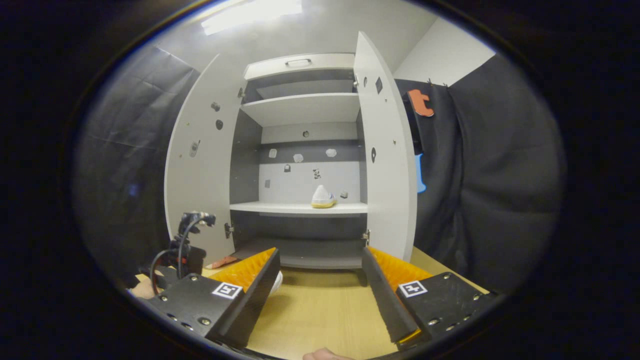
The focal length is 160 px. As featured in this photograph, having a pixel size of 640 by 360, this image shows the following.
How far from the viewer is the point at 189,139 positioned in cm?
30.3

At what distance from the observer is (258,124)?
0.734 meters

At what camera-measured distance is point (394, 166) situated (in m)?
0.251

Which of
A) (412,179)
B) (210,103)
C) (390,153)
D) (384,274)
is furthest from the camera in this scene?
(210,103)

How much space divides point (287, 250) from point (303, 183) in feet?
1.174

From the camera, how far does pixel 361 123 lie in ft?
1.851

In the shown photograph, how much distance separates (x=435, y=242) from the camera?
32.90 inches

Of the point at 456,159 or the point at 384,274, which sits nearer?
the point at 384,274

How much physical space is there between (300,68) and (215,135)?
0.468 m

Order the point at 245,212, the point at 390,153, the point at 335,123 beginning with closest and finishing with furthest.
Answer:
the point at 390,153 < the point at 245,212 < the point at 335,123

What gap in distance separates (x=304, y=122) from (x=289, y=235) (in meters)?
0.651

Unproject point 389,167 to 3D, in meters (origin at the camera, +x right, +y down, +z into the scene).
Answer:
(0.126, -0.033, 0.273)

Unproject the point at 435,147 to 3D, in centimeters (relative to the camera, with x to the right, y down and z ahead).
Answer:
(73.7, -26.7, 81.2)

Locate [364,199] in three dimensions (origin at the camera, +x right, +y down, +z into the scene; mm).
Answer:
(171, 71, 613)

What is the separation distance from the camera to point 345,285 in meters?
0.468

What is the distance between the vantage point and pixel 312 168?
76.1 cm

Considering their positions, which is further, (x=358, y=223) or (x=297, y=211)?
(x=358, y=223)

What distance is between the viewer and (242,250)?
51.8 cm

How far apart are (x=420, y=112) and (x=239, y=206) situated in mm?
1203

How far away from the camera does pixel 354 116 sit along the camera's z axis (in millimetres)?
690

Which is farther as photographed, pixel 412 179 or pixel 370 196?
pixel 370 196

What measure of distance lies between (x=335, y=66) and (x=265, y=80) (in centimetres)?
32.3

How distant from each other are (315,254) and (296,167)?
1.506 ft
